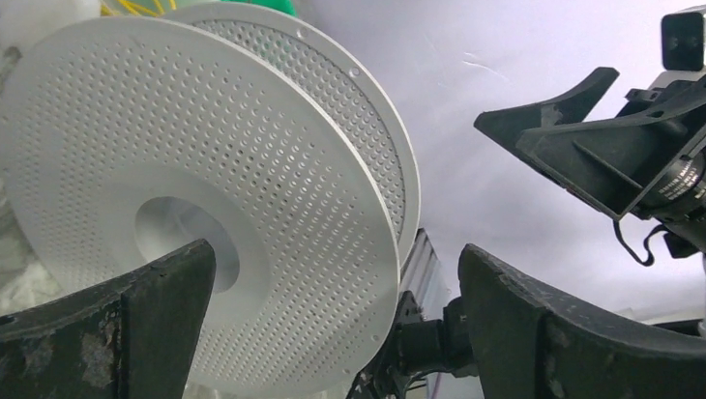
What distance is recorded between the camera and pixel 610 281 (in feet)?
2.44

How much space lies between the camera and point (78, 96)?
160 millimetres

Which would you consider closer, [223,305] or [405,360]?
[223,305]

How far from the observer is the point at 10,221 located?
0.22m

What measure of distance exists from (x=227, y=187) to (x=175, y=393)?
0.08 m

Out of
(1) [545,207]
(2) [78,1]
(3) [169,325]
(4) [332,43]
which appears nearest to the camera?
(3) [169,325]

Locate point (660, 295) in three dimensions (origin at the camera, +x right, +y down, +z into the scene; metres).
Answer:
(0.543, 0.169, 0.731)

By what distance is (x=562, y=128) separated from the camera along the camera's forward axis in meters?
0.26

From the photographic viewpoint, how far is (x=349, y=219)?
157mm

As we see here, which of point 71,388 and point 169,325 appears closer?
point 71,388

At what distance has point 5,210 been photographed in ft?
0.72

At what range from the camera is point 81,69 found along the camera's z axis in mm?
154

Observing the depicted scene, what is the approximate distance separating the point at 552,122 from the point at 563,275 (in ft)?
1.69

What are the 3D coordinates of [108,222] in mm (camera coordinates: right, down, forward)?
(-113, 11, 191)

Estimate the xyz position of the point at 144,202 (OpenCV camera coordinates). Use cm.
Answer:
(-9.1, 0.1, 18.0)

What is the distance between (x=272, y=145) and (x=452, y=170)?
63.7 cm

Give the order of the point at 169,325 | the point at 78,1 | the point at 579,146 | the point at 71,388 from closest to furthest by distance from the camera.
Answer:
the point at 71,388
the point at 169,325
the point at 78,1
the point at 579,146

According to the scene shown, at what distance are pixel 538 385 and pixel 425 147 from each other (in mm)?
684

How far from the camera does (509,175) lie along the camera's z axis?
0.72 m

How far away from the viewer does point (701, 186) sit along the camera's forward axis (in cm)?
28.1

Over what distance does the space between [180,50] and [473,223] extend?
70.3 centimetres

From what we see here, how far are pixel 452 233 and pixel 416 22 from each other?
382 millimetres

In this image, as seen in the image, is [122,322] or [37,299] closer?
[122,322]
